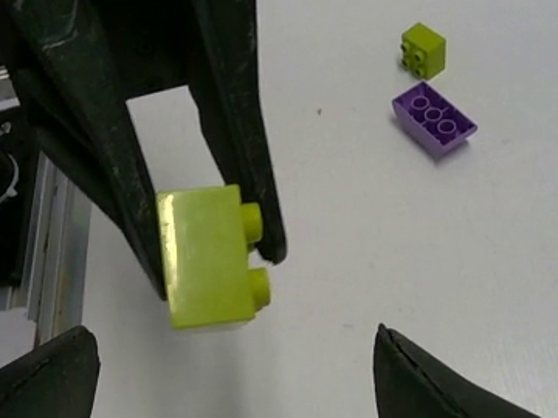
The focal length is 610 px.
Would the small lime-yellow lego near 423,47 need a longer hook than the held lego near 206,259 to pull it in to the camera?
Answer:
Yes.
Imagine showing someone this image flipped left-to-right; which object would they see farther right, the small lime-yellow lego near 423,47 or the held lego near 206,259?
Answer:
The held lego.
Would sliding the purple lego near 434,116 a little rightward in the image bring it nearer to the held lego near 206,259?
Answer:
No.
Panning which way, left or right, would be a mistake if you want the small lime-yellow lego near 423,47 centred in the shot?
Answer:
Left.
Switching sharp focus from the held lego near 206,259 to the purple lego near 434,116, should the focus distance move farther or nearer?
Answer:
Farther.
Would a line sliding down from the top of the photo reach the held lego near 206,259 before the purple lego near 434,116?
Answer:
No.
